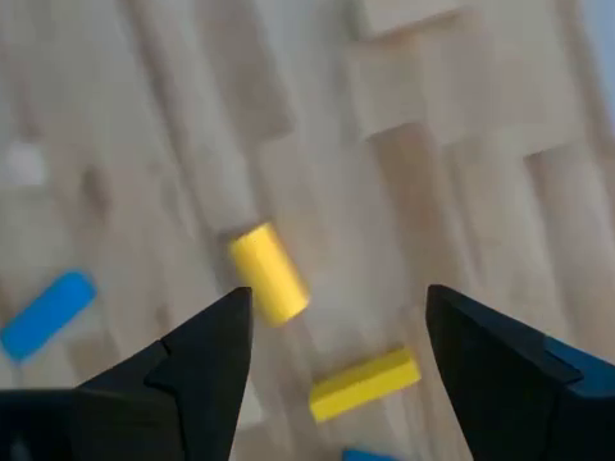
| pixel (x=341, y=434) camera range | 30.3 centimetres |
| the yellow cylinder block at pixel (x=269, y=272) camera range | 27.0 centimetres |
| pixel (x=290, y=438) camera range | 30.6 centimetres |
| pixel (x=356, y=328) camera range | 29.3 centimetres |
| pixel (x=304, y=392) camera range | 30.1 centimetres |
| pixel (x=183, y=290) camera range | 30.0 centimetres |
